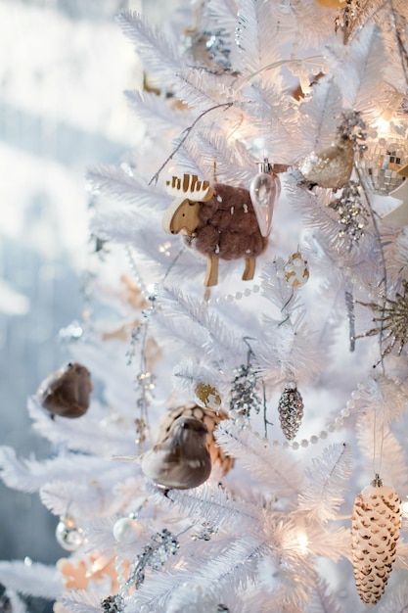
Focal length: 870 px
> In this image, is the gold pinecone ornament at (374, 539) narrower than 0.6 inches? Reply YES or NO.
NO
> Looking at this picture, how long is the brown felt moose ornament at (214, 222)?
3.8 inches
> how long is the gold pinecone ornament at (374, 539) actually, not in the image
4.0 inches
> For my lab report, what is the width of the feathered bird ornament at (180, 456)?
2.0 inches
